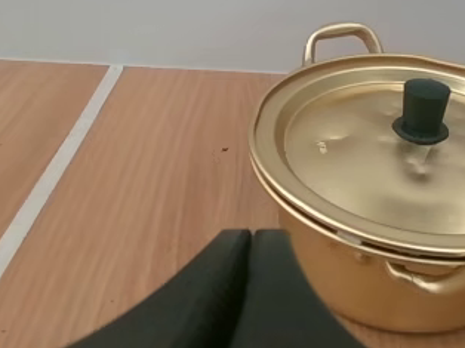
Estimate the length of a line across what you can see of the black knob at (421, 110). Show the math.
True size ≈ 3.1 cm
Endpoints: (420, 144), (422, 79)
Size in the image = √((422 − 420)² + (144 − 79)²) = 65 px
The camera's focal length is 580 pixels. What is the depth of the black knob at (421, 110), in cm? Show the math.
Depth = focal length × true size / size in the image = 580 × 3.1 / 65 = 27.7 cm
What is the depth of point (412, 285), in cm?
23.1
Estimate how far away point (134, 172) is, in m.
0.370
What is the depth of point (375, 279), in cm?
24.2
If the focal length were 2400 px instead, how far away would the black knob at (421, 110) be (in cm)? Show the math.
Depth = focal length × true size / size in the image = 2400 × 3.1 / 65 = 114.5 cm
